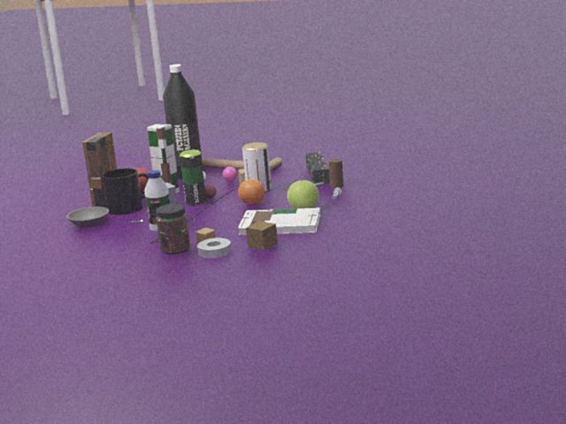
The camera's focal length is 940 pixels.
**Which of these is closer to the viewer: the cube at (262, 235) or the bottle at (181, 115)?**
The cube

**What's the depth to the box at (164, 153)?**
2.42 m

**Any idea how far the bowl at (87, 216) is from the bottle at (181, 115)?**
0.41 m

**Q: distance between the box at (164, 153) and the cube at (262, 235)?**
0.53 m

**Tell me the distance from the camera to the bowl at (87, 216).**
2.32 m

**What's the distance to the spot at pixel (141, 203) from the camera position?**
2.38 m

**distance camera the spot at pixel (73, 71)**
4.59 m

**At what distance from the camera does the spot at pixel (80, 357) appear?**
1.61 m

